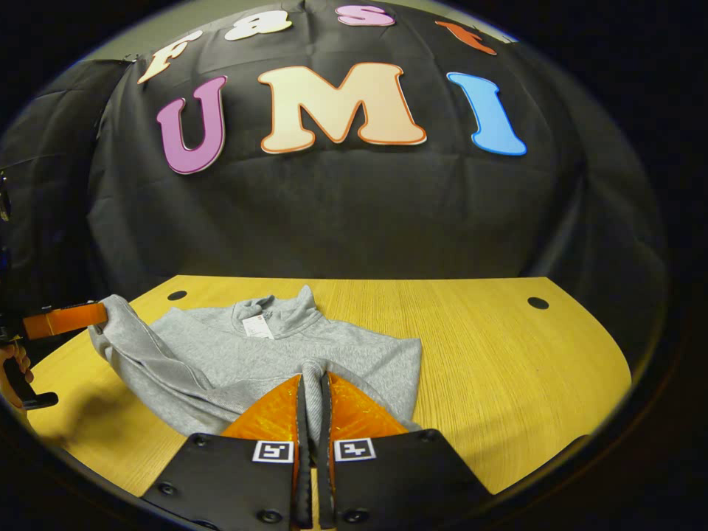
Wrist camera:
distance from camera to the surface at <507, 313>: 38.1 cm
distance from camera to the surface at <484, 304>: 42.3 cm
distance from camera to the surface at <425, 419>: 19.5 cm
